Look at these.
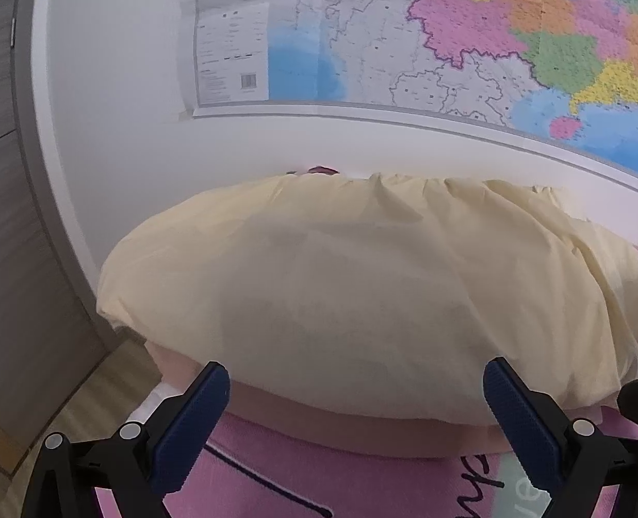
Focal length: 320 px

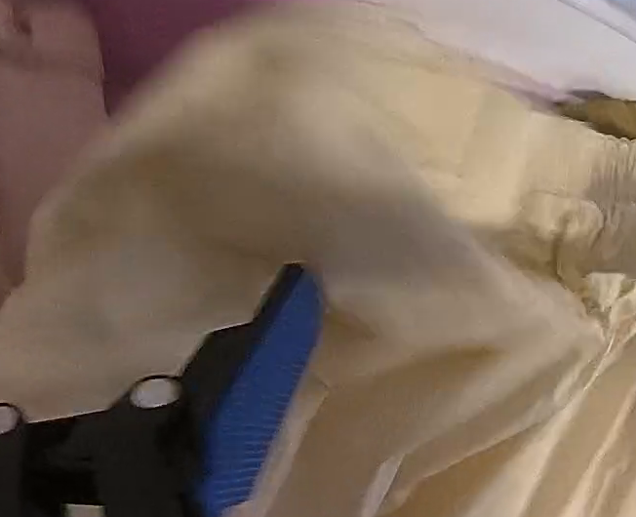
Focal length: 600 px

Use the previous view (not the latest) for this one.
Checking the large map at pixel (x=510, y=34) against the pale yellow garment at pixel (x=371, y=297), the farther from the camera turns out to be the large map.
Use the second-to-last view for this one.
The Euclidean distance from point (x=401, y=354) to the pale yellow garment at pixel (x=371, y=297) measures 3.0 cm.
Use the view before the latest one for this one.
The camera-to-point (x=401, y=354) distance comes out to 13.3 cm.
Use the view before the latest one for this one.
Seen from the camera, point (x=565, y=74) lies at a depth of 20.7 cm.
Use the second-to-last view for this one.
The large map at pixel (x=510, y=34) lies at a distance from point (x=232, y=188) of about 34.4 cm.
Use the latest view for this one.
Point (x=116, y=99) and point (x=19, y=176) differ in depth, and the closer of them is point (x=19, y=176).
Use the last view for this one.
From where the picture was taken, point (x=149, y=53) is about 28.4 cm away.
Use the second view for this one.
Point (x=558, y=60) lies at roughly 33.6 cm from the camera.
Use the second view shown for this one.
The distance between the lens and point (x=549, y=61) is 33.6 cm.
